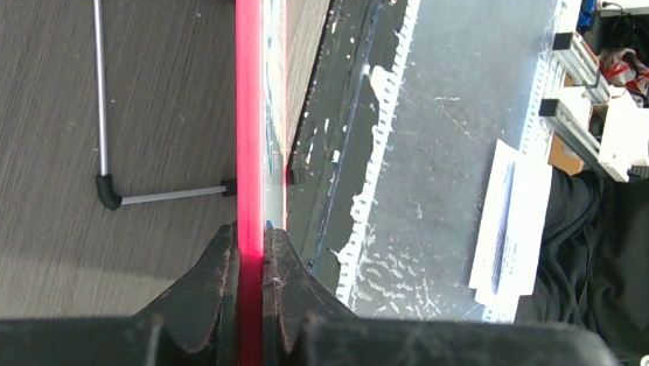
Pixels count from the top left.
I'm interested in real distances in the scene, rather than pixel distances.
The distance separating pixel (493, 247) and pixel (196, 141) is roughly 0.542 m.
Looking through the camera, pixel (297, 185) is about 0.464 m away.
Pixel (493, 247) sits 0.778 m from the camera.
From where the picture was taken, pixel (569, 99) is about 0.921 m away.
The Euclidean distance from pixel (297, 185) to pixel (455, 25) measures 0.321 m.
